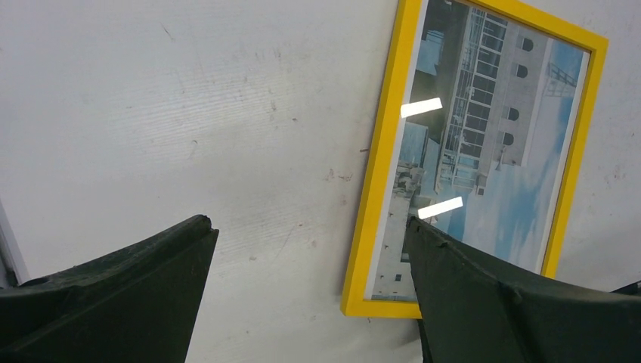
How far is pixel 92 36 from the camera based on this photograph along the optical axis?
32.3 cm

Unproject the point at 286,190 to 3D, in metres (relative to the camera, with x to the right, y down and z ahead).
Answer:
(-0.040, 0.006, 0.401)

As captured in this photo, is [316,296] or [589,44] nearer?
[316,296]

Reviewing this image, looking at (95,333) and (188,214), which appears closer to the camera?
(95,333)

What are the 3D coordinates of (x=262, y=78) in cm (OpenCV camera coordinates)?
(-6.4, -12.3, 37.3)

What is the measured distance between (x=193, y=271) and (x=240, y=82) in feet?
0.943

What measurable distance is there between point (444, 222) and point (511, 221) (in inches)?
4.56

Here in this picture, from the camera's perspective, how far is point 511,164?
46.4cm

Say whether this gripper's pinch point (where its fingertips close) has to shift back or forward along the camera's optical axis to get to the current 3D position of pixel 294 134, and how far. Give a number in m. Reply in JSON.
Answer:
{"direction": "forward", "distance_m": 0.244}

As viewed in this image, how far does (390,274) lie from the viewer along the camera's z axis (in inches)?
16.71

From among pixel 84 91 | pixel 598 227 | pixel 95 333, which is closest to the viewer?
pixel 95 333

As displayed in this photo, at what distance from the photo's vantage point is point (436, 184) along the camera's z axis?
1.422 feet

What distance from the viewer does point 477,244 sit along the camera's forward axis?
1.527 feet

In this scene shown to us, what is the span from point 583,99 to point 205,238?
58.5cm

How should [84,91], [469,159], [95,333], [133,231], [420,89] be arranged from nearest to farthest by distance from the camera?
[95,333], [84,91], [133,231], [420,89], [469,159]

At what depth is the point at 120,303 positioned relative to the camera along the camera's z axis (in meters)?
0.080

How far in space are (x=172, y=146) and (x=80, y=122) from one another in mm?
90

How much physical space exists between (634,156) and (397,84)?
1.558 ft

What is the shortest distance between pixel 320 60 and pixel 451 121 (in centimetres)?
18.8

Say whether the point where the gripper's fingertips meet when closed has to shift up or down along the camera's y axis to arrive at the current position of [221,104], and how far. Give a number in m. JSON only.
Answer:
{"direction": "up", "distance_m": 0.107}

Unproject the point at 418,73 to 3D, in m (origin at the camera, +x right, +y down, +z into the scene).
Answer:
(0.125, -0.140, 0.408)

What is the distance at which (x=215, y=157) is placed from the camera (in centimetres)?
37.3

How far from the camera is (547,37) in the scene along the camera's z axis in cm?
45.4

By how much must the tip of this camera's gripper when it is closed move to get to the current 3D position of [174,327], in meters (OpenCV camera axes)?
(-0.044, 0.031, -0.040)

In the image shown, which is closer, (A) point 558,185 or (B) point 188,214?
(B) point 188,214

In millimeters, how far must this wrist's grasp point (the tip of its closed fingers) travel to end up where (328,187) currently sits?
267

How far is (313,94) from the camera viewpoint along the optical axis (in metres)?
0.391
